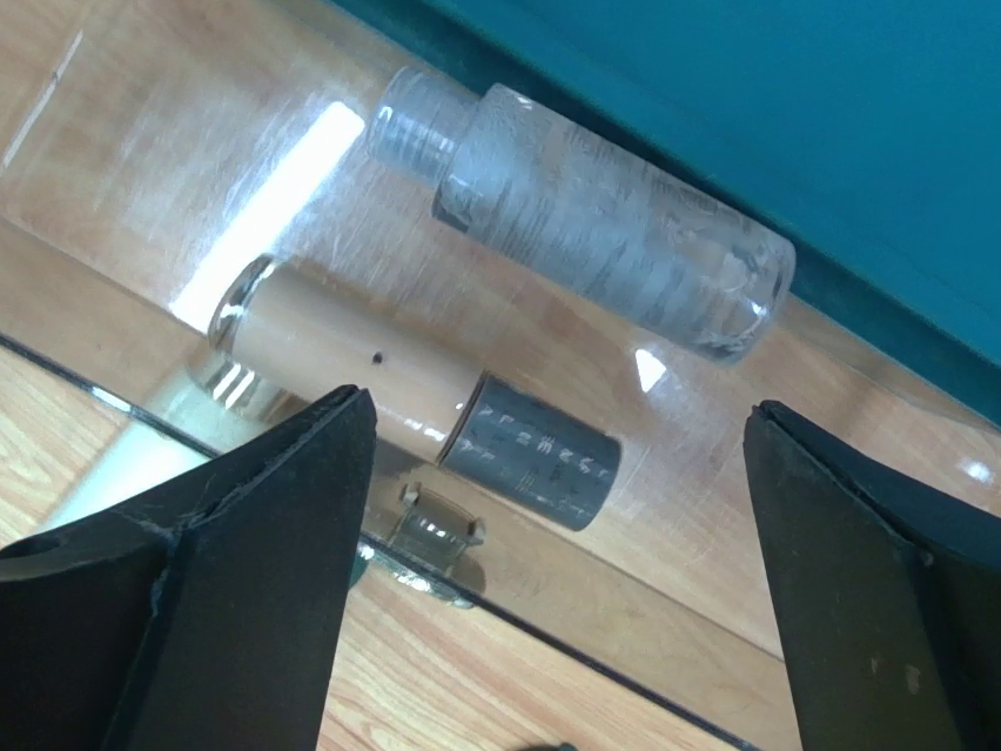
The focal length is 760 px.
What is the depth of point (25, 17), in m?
0.293
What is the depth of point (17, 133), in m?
0.296
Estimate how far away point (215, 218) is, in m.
0.306
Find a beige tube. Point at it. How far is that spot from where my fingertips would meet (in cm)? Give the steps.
Where the fingertips would meet: at (559, 413), depth ≈ 14.9 cm
Beige tube: at (294, 326), depth ≈ 20.3 cm
Forward = object depth - fingertip depth = 20.3 - 14.9 = 5.4 cm
Right of the fingertips ≈ -7.1 cm
Down from the fingertips ≈ -1.7 cm
Straight-line distance = √(forward² + right² + down²) = √(5.4² + (-7.1)² + (-1.7)²) = 9.1 cm
